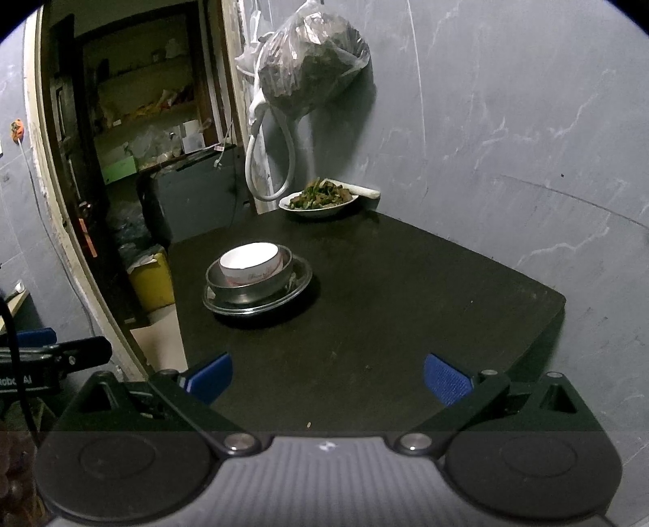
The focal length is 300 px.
Width of the white bowl near 253,262 please. Report lengths in mm. Format: JSON
Answer:
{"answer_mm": 82}
So how far away from us is the white bowl near 253,262 in this picture (mm)? Format: JSON
Answer:
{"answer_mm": 388}
the plastic bag near 316,54 or the steel bowl near 226,293 nearer to camera
Format: JSON
Answer:
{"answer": "steel bowl"}
